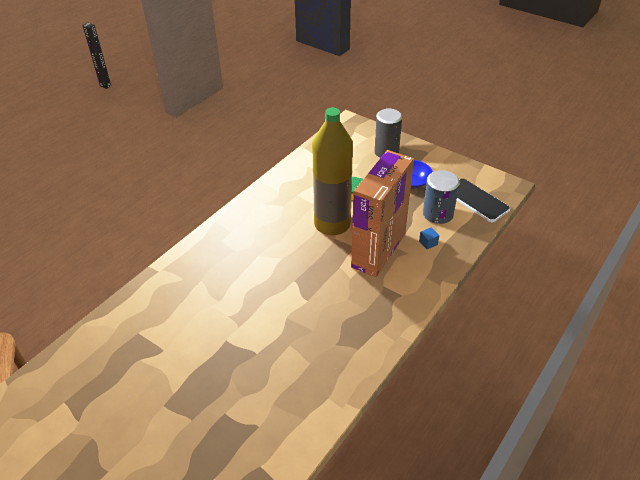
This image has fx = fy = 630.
What distance is the phone at [481, 201] from the camera at?

5.1 feet

The bottle at [332, 175] further away than the can at [387, 131]? Answer yes or no.

No

Looking at this photo, what's the depth of pixel [35, 458]?

3.6 feet

